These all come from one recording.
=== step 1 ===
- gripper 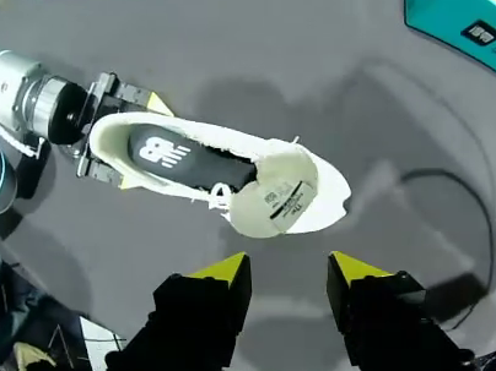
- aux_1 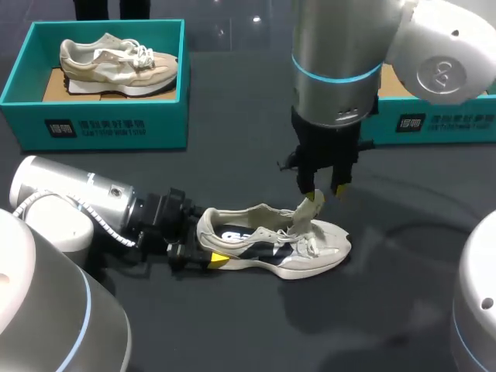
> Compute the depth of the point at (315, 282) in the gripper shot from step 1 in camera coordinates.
about 33.7cm
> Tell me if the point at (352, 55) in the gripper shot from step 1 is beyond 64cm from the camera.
no
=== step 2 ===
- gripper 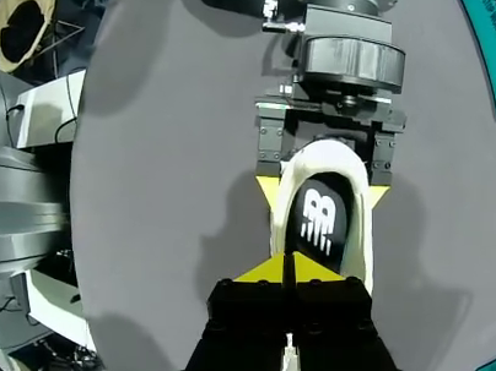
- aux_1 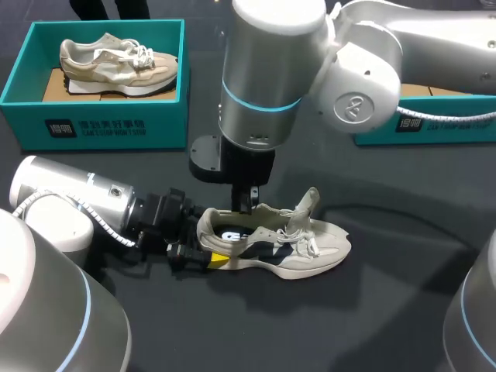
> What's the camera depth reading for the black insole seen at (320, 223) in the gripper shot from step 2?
about 22.8cm
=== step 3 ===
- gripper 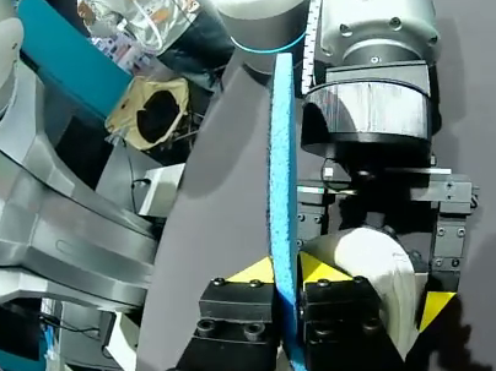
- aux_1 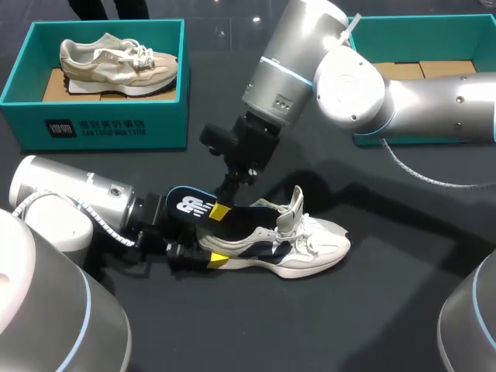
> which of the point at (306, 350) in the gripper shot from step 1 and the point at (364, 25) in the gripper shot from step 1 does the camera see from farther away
the point at (306, 350) in the gripper shot from step 1
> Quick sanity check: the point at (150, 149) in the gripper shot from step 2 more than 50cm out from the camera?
no
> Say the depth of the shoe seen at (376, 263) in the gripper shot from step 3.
about 12.7cm
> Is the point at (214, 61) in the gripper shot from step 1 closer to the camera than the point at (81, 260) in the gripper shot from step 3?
yes
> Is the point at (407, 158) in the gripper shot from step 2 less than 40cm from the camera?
yes
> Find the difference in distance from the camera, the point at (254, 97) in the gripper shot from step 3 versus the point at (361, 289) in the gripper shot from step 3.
about 34.6cm
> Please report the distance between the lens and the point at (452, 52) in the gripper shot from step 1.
about 28.2cm
